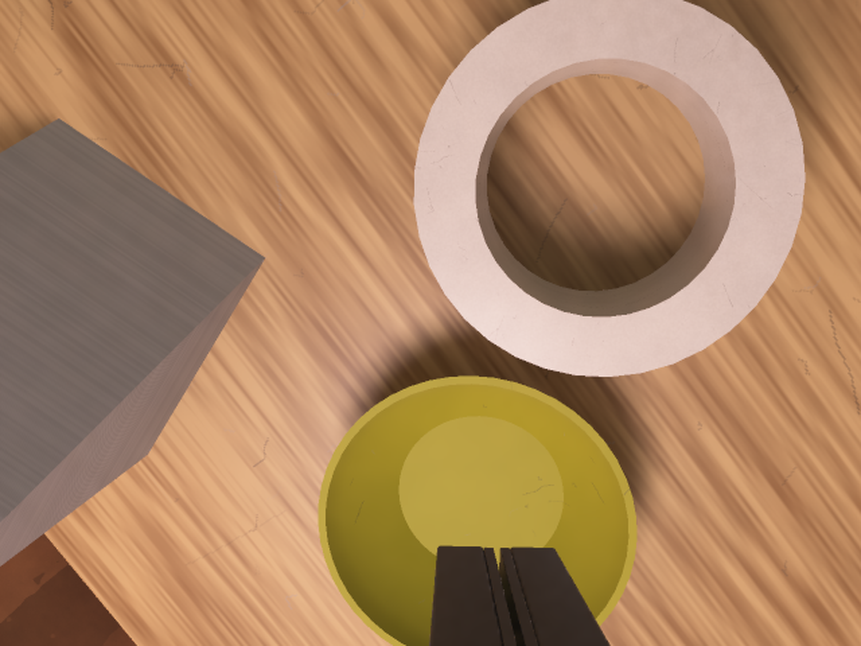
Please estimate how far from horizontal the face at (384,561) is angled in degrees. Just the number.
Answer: 52
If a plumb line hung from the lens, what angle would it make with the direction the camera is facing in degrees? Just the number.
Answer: 14
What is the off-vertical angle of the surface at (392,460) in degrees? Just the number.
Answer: 41
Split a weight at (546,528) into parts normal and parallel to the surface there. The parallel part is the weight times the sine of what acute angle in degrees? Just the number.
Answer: 1
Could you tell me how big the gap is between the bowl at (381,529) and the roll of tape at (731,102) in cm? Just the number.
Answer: 1.2
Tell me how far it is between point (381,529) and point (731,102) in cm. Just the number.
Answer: 19.6
